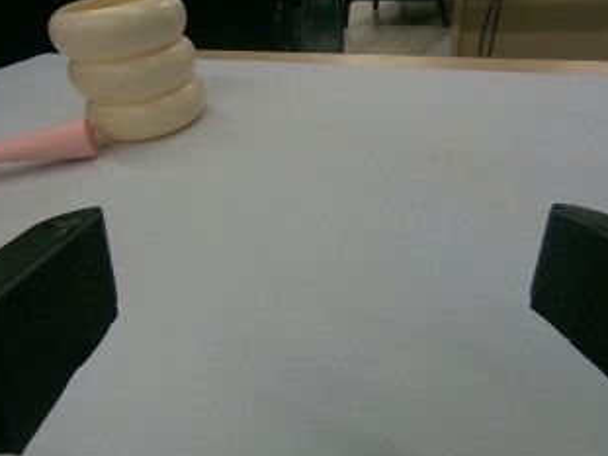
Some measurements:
<question>Give me the range from the camera to the cream ringed cup near (133,61).
(A) 23.7 inches
(B) 12.2 inches</question>
<answer>B</answer>
<question>Tell me the distance from the camera to pixel (565,251).
(A) 1.6 inches
(B) 0.8 inches
(C) 3.2 inches</question>
<answer>C</answer>
<question>Work out how far pixel (75,288) is from the camera's viewpoint.
(A) 2.1 inches
(B) 4.1 inches
(C) 2.9 inches
(D) 1.5 inches</question>
<answer>C</answer>
<question>How much more remote from the camera is pixel (194,282) than pixel (362,333)?
(A) 1.4 inches
(B) 2.9 inches</question>
<answer>A</answer>
<question>what is distance of pixel (276,36) to the camera
(A) 125.0 inches
(B) 244.4 inches
(C) 63.9 inches</question>
<answer>C</answer>
<question>Please report the distance between the lens and pixel (503,249).
(A) 13.6 inches
(B) 7.7 inches</question>
<answer>B</answer>
<question>Find the distance between pixel (38,286) and the camera.
(A) 1.2 inches
(B) 3.6 inches
(C) 1.8 inches
(D) 2.5 inches</question>
<answer>D</answer>
<question>Estimate the true distance between pixel (362,333) and the cream ringed cup near (133,61).
(A) 2.5 inches
(B) 1.2 inches
(C) 10.4 inches
(D) 5.1 inches</question>
<answer>C</answer>
